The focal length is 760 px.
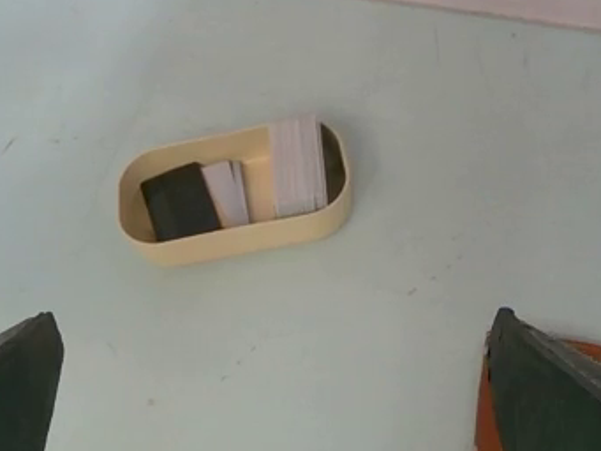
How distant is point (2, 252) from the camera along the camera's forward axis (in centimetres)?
65.5

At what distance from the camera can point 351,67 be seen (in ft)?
2.35

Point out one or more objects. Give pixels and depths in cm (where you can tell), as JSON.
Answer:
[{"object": "credit cards", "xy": [296, 168], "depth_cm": 58.5}, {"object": "card holder", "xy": [489, 427]}, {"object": "beige oval tray", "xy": [138, 219], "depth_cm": 62.6}]

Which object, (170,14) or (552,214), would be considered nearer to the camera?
(552,214)

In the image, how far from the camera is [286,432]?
53.1cm

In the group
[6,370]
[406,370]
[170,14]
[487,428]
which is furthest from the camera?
[170,14]

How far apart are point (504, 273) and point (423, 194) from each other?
95mm

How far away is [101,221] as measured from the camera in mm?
657

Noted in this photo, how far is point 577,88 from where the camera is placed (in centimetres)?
66.6

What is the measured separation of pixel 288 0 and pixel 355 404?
43.7cm

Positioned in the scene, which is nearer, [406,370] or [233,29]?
[406,370]

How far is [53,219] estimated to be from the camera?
0.67m

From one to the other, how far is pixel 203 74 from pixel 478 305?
13.84 inches

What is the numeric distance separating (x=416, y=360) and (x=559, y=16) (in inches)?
14.56

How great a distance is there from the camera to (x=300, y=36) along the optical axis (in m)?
0.75

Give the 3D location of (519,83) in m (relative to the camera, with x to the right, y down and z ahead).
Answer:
(0.192, -0.125, 0.678)

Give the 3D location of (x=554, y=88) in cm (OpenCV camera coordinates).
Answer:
(22.0, -11.9, 66.9)

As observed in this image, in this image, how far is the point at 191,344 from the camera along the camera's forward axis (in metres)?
0.58
